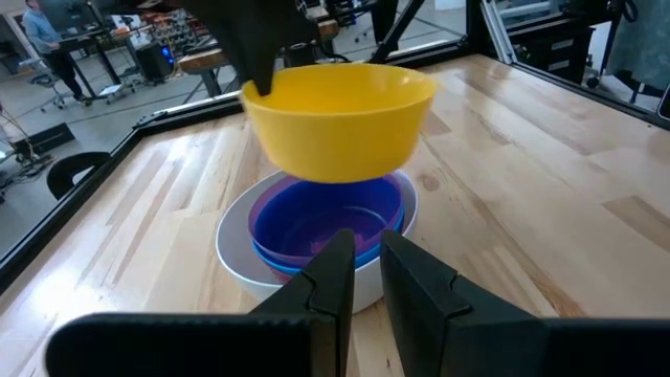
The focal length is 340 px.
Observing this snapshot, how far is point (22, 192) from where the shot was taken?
266.6 cm

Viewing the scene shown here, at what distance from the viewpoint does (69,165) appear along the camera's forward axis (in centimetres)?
62.3

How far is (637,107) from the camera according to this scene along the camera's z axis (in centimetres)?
43.0

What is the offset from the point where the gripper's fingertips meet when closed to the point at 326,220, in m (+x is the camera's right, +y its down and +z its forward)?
(-0.021, 0.008, 0.217)

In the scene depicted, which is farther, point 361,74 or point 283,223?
point 283,223

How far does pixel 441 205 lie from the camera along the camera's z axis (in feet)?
1.154

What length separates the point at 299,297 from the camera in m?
0.064

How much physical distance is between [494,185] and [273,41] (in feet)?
0.873

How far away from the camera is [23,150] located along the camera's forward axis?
3.052 m

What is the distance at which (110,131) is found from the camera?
291.5 centimetres

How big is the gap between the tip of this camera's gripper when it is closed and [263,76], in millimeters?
170

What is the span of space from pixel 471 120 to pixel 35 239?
620mm

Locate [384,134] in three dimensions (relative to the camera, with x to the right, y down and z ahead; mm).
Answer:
(25, -31, 181)

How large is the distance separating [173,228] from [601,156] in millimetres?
498

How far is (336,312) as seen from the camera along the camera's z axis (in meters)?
0.061

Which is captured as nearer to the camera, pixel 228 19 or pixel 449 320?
pixel 449 320

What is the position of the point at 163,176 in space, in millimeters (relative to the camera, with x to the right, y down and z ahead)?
(-280, -25, 543)

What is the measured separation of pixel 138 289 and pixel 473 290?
354 mm

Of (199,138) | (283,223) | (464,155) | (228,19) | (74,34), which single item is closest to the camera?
(228,19)

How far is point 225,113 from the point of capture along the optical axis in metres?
0.748

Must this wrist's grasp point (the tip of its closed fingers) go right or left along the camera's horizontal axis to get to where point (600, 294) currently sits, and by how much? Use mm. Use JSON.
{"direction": "right", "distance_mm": 176}

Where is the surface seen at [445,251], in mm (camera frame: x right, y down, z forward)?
(95, 53, 298)

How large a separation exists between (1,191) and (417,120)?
12.250 feet

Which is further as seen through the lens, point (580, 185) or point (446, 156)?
point (446, 156)

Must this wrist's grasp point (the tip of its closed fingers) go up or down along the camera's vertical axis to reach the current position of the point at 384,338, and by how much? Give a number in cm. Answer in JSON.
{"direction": "down", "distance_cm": 8.5}

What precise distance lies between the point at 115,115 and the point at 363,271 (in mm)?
3857

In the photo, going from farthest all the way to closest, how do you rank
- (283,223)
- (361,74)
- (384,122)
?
(283,223) > (361,74) > (384,122)
